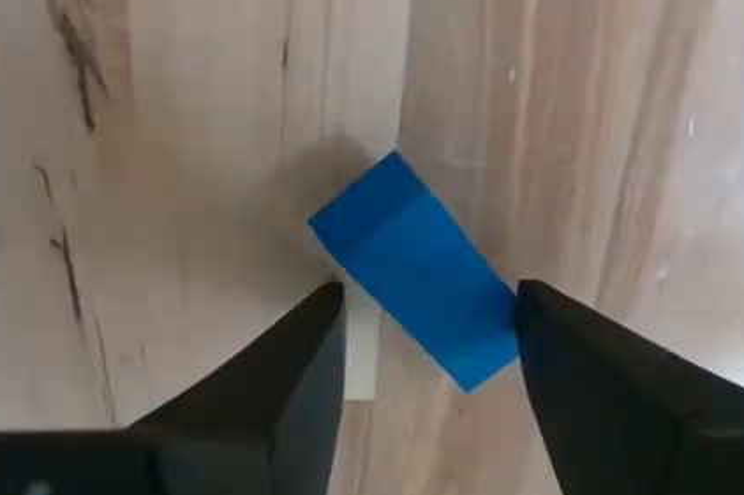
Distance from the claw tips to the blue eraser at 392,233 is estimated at 26 mm.
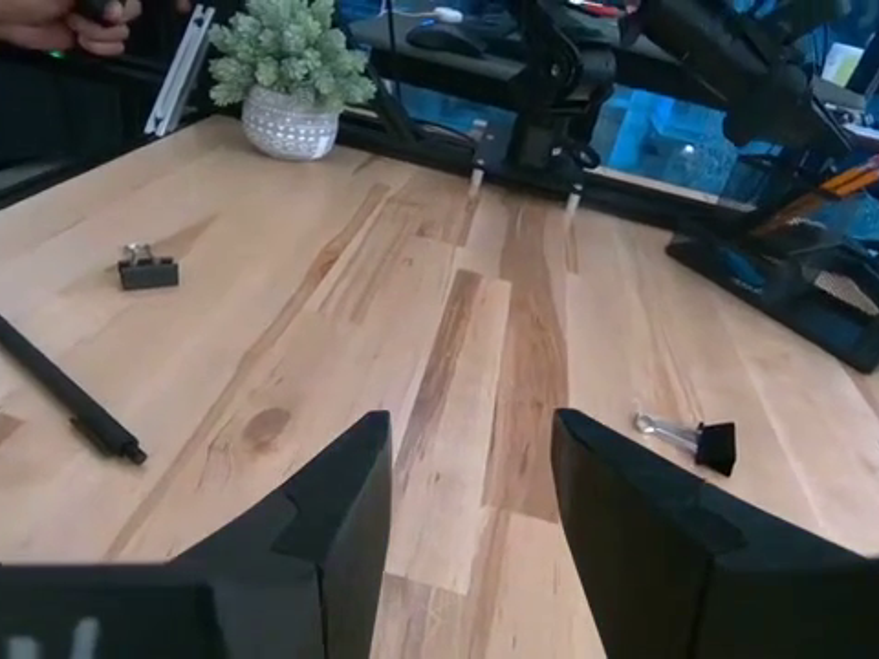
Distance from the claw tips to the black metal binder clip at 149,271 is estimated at 313 mm.
